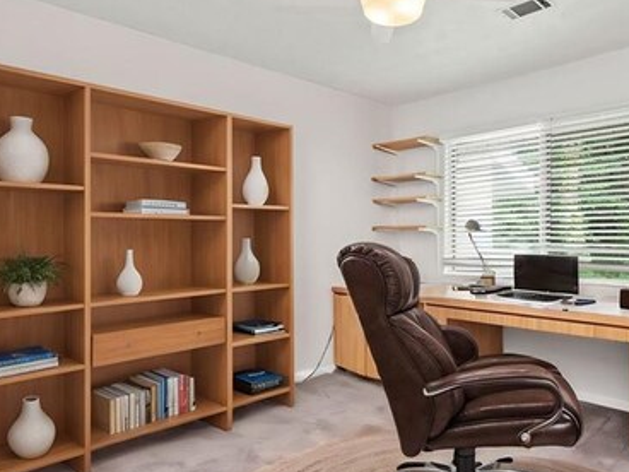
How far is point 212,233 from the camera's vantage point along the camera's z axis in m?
3.41

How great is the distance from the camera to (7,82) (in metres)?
2.85

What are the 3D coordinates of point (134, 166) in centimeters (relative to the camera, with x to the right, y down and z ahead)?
(-108, -42, 335)

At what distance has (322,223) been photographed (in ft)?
14.3

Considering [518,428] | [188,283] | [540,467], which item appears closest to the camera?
[518,428]

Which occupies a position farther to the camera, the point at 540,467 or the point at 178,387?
the point at 178,387

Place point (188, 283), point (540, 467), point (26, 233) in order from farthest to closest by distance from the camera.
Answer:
point (188, 283) → point (26, 233) → point (540, 467)

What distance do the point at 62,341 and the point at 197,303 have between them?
80 cm

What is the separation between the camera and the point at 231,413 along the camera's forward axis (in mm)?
3240

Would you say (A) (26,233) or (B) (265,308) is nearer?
(A) (26,233)

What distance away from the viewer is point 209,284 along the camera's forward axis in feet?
11.3

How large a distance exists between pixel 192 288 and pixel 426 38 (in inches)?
86.9

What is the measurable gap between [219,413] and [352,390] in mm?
1094

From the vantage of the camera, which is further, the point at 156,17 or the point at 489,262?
the point at 489,262

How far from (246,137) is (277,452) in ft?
7.24

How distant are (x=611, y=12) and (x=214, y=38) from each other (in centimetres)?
245

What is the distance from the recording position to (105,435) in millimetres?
2904

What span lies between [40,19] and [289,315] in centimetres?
225

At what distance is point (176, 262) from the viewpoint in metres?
3.53

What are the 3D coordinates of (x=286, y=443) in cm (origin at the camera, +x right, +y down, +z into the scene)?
(-15, 122, 293)

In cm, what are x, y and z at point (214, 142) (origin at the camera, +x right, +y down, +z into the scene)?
(-61, -59, 339)

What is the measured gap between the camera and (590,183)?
3.38m

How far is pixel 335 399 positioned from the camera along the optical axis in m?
3.69
